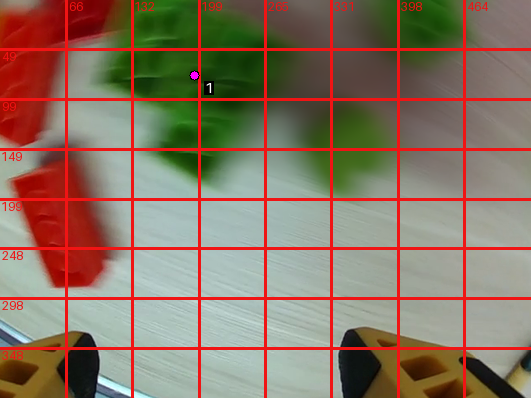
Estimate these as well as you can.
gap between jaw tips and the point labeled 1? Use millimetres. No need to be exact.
95 millimeters
